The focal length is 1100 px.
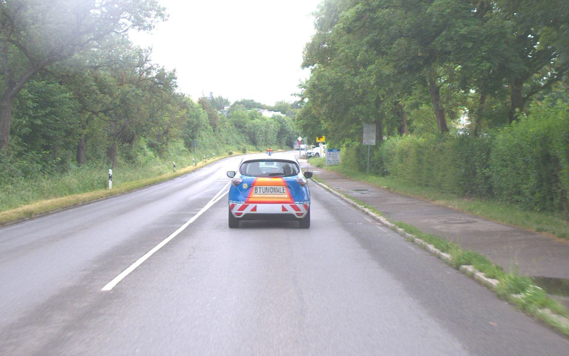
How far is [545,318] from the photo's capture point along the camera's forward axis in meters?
10.3

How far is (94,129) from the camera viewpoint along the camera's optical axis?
6426cm

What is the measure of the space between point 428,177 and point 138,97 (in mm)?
17517

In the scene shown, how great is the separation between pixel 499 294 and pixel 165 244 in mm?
7515

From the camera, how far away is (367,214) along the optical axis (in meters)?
27.8

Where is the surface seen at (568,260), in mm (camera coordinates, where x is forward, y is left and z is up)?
(14968, -3848, -1103)

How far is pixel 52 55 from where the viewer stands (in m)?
42.1

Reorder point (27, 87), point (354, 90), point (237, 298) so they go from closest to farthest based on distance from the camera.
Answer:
point (237, 298)
point (27, 87)
point (354, 90)

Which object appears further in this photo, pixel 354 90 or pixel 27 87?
pixel 354 90

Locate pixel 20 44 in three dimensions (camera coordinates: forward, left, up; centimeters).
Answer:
(4655, 1114, 559)

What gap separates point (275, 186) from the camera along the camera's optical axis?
21837 millimetres

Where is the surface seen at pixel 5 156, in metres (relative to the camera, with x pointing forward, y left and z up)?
(41.33, 10.44, 0.80)

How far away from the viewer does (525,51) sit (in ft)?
103

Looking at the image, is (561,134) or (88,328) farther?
(561,134)

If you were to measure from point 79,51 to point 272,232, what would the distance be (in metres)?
25.6

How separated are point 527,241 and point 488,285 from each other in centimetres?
536

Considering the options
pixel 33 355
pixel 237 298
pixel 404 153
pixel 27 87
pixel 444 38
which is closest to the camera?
pixel 33 355

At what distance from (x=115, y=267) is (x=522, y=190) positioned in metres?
15.7

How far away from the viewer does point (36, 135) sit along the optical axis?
48.7 m

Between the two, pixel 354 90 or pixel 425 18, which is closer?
pixel 425 18

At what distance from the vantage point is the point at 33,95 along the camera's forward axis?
154 feet

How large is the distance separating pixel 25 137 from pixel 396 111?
2219 cm

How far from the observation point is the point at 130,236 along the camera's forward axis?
2030 centimetres
